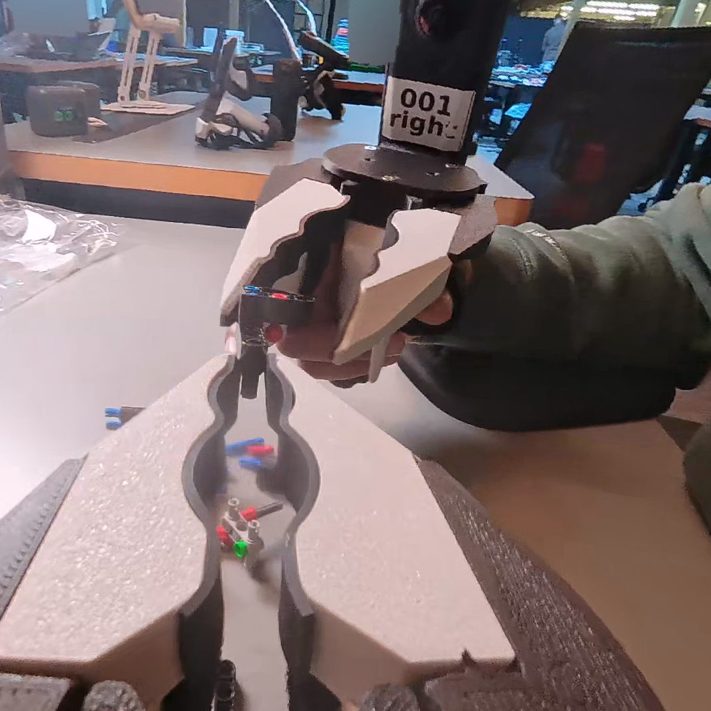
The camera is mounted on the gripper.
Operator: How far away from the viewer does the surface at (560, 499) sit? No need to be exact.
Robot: It's 31 centimetres away.
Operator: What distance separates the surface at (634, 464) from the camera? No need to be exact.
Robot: Depth: 36 centimetres.
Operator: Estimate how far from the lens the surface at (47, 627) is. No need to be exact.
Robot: 6 centimetres from the camera.
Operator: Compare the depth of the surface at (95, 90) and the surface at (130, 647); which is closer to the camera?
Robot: That's the surface at (130, 647).
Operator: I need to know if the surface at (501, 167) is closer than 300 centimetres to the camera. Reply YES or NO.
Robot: YES
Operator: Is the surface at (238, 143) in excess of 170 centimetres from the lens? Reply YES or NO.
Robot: NO
